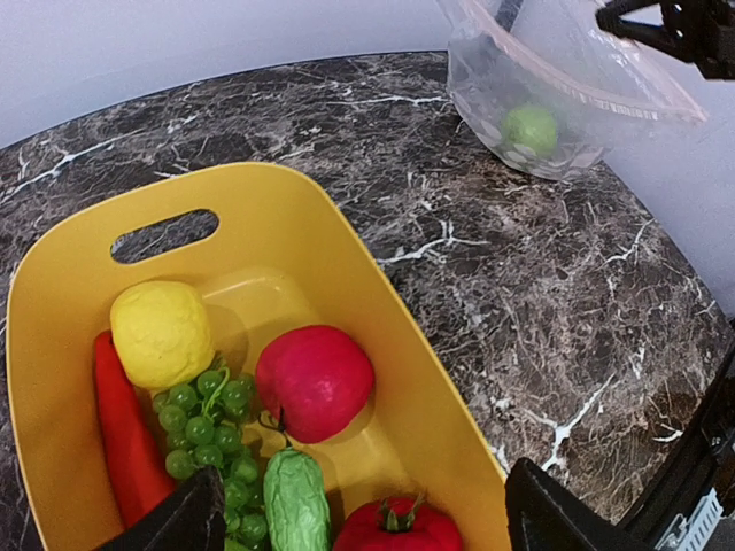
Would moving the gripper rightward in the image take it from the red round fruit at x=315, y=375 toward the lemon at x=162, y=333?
no
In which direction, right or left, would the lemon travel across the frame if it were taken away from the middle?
left
